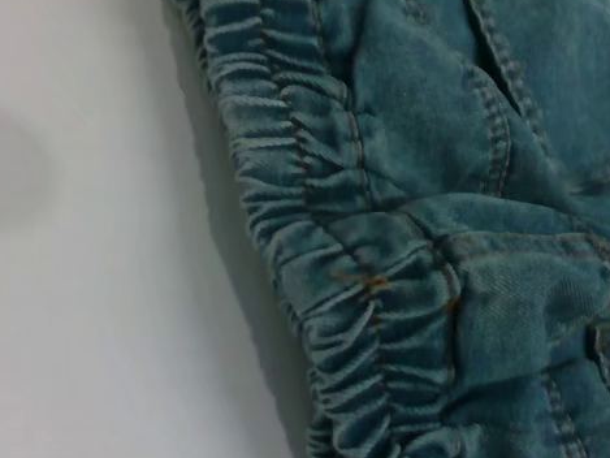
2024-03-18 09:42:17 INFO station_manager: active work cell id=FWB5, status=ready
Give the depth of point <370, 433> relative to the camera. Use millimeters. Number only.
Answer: 243
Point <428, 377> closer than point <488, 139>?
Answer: yep
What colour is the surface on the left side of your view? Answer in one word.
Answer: White
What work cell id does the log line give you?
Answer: FWB5
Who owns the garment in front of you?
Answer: I can't tell from the photo.
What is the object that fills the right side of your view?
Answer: It is a denim garment with a gathered elastic band.
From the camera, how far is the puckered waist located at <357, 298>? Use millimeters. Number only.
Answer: 253
